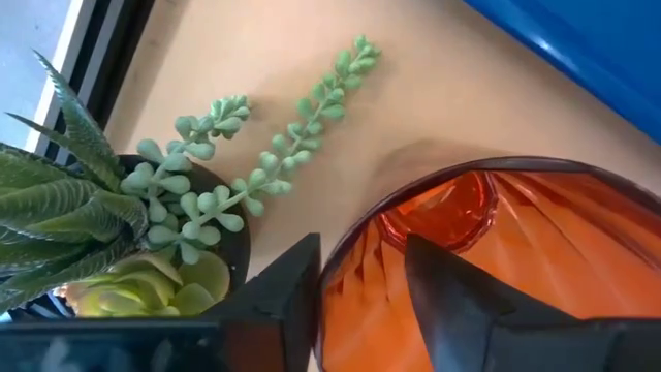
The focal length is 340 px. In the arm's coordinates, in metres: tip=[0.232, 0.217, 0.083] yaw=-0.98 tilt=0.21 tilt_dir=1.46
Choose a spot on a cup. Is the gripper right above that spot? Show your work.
Cup: pixel (516, 238)
Where the gripper would land: (376, 187)
Error right in the picture ≈ 0.069 m
Error up in the picture ≈ -0.016 m
Picture right, in the arm's axes = (cos(yaw), sin(yaw)) = (cos(-0.98), sin(-0.98)) = (0.557, -0.830)
Picture up, in the arm's axes = (-sin(yaw), cos(yaw)) = (0.830, 0.557)
Move = error right × picture right + error up × picture up = 0.069 × (0.557, -0.830) + (-0.016) × (0.830, 0.557) = (0.025, -0.066) m
New position = tip + move = (0.232, 0.217) + (0.025, -0.066) = (0.257, 0.151) m
Length of the move = √(0.025² + (-0.066)²) = 0.071 m
Lined up (within 0.02 m)? 0.071 ≥ 0.02, so no
